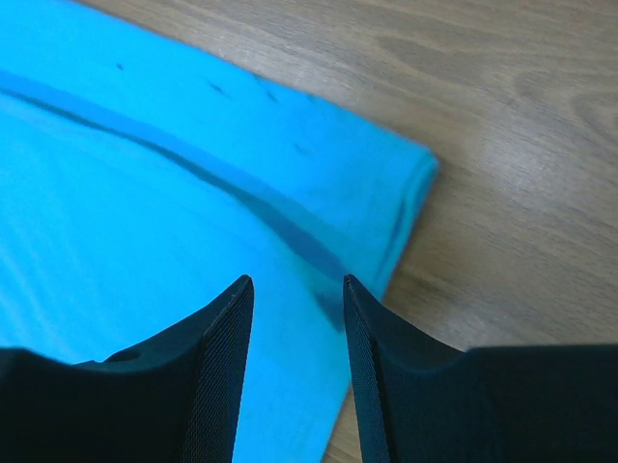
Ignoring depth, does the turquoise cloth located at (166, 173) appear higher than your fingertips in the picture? Yes
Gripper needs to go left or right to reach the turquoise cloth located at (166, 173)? Left
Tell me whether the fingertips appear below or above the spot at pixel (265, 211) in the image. Below
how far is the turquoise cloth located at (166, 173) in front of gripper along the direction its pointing 2.9 in
